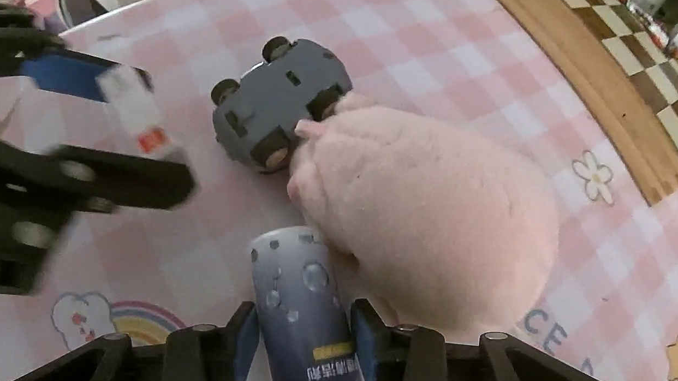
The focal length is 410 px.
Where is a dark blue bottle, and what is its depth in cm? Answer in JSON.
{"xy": [301, 315], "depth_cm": 12.1}
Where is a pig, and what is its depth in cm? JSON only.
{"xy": [424, 222], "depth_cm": 12.5}
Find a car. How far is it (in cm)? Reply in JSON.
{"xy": [282, 102], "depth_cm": 16.1}
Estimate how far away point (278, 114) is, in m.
0.161
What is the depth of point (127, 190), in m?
0.115
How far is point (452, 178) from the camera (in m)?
0.124
